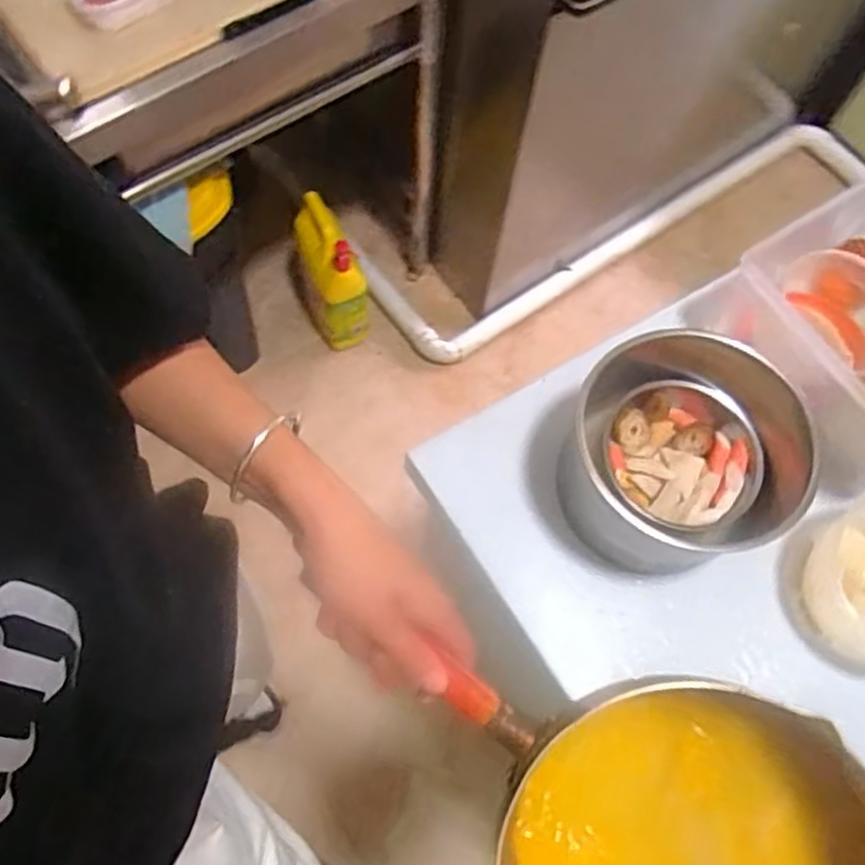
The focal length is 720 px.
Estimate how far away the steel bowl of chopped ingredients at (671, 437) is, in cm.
64.5
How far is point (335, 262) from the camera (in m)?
1.473
